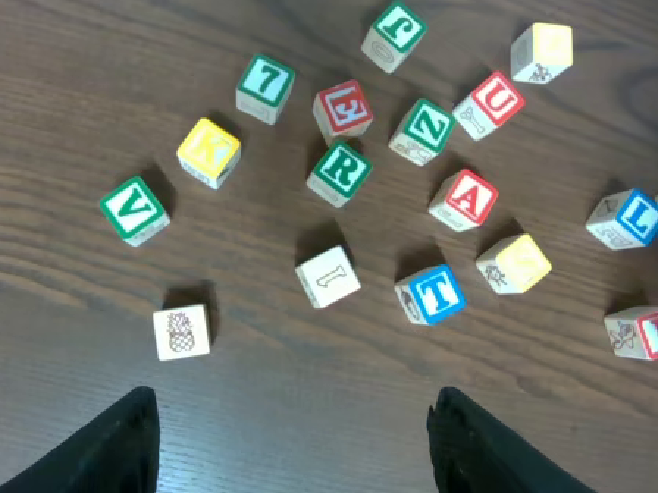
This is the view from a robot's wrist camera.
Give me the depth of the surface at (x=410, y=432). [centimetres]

32.9

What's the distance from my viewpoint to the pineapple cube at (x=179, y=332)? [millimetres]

279

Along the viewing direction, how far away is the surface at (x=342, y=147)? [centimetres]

31.3

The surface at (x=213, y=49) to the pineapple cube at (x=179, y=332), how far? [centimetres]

20.1

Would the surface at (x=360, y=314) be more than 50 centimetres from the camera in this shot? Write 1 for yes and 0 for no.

0

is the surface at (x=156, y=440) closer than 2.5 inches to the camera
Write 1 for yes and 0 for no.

0

